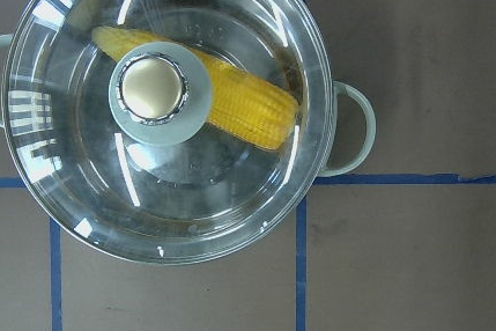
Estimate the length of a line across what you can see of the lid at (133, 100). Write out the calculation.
Real size ≈ 23.9 cm
Endpoints: (5, 114), (329, 81)
Size in the image = √((329 − 5)² + (114 − 81)²) = 326 px
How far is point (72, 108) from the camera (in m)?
0.436
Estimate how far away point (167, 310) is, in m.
0.532
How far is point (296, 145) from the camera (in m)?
0.417
